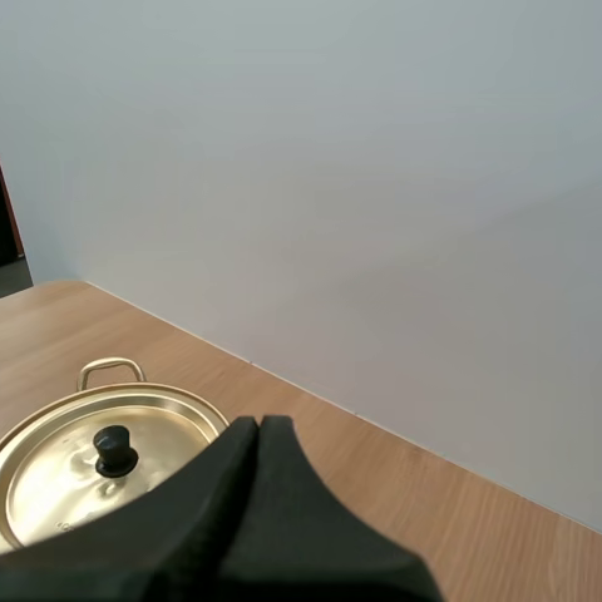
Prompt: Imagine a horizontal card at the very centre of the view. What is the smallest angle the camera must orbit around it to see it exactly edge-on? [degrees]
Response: 30

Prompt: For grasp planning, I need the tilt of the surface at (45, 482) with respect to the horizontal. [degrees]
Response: 10

